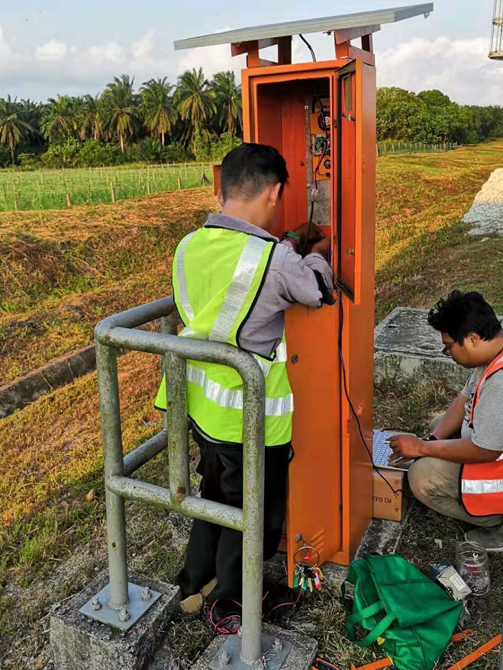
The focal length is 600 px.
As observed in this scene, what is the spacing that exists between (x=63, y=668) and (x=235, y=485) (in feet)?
3.38

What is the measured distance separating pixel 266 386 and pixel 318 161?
1584 millimetres

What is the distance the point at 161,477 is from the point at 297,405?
205 cm

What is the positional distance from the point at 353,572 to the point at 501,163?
3670 centimetres

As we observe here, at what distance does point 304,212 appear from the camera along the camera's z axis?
3474 millimetres

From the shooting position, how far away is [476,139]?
66567mm

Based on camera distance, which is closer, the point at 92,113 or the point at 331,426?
the point at 331,426

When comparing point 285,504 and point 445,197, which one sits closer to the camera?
point 285,504

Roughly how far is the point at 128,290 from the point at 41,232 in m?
2.91

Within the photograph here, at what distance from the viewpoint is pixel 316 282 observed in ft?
7.62

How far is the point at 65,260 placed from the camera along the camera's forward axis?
11693 millimetres

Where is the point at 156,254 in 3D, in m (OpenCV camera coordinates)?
(-2.18, -1.85, 13.65)

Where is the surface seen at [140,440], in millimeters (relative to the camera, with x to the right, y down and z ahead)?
(-949, 902, 5146)

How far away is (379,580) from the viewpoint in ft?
9.03

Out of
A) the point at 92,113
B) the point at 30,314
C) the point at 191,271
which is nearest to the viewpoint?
the point at 191,271

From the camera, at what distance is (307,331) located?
261 centimetres

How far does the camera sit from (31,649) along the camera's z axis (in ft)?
9.61

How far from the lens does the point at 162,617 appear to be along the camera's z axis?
2.51 meters

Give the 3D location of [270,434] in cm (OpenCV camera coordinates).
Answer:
(8, 40, 239)

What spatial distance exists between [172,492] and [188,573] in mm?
889

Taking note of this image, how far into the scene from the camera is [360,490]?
10.4 ft

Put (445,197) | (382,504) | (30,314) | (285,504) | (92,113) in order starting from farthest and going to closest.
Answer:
1. (92,113)
2. (445,197)
3. (30,314)
4. (382,504)
5. (285,504)

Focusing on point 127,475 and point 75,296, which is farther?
point 75,296
